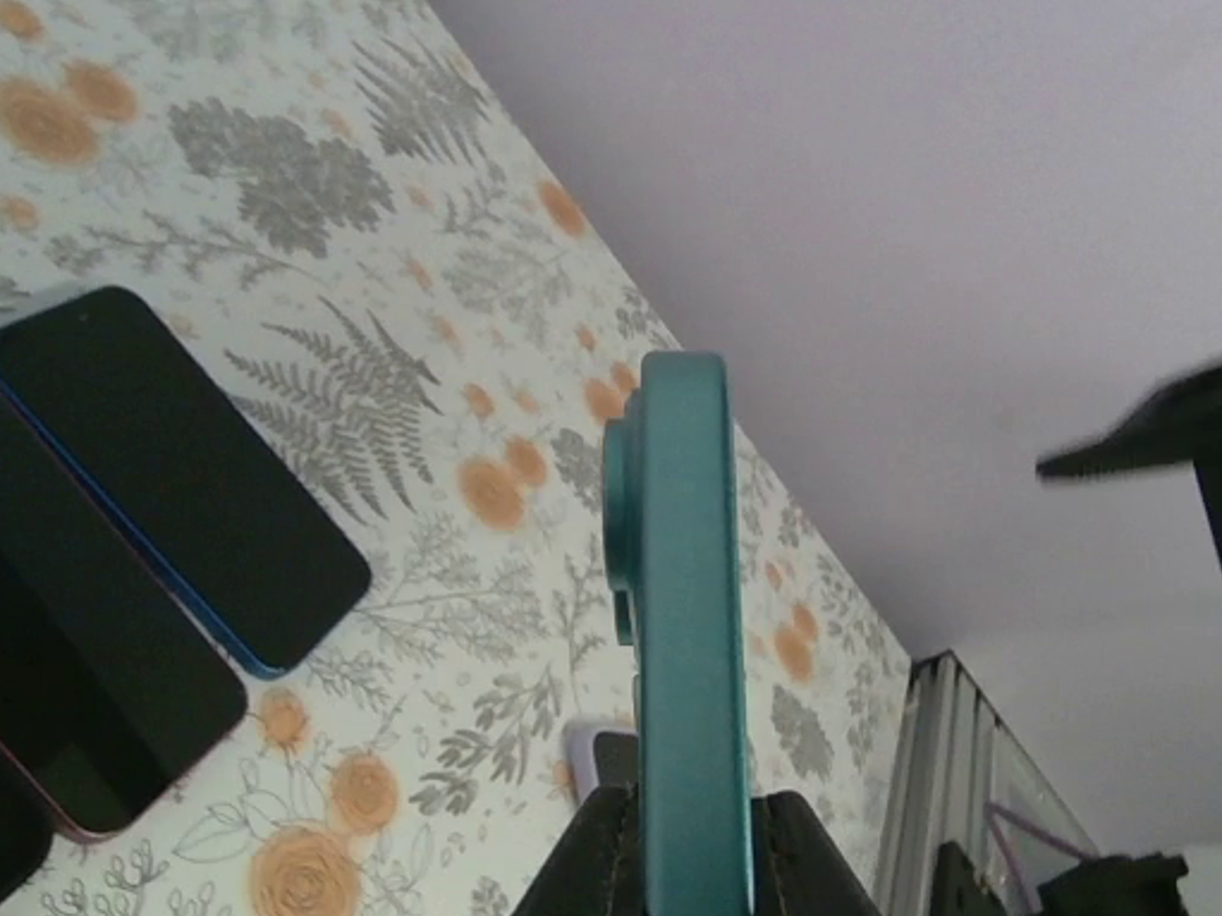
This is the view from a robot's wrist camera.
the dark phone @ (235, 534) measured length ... 14.5 cm
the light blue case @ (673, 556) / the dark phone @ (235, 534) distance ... 32.7 cm
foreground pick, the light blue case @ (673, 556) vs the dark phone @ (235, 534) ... the light blue case
